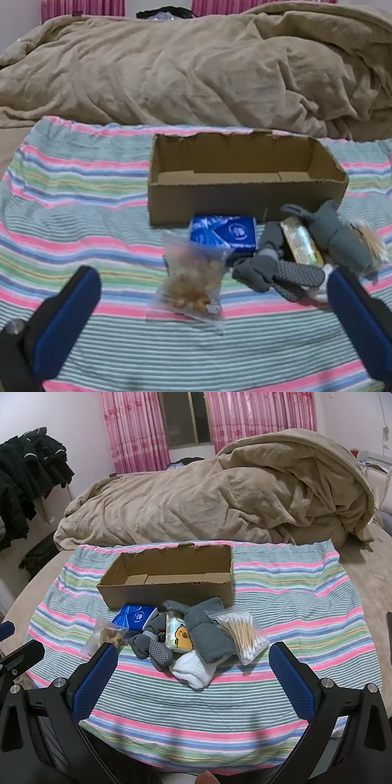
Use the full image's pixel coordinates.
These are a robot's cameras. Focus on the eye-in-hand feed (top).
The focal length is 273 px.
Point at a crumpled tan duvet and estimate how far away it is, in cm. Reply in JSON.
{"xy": [214, 67], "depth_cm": 50.7}
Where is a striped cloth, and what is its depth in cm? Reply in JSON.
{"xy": [81, 226], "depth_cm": 30.5}
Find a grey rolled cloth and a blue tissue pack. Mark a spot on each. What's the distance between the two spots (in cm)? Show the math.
Grey rolled cloth: at (336, 238), depth: about 27.6 cm
Blue tissue pack: at (223, 234), depth: about 29.8 cm
Gap in the image plane: about 12.5 cm
Depth gap = 29.8 - 27.6 = 2.2 cm
Distance = sqrt(gap in the image plane^2 + depth gap^2) = sqrt(12.5^2 + 2.2^2) = 12.7 cm
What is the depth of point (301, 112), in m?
0.522
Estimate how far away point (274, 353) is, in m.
0.229
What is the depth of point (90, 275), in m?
0.101
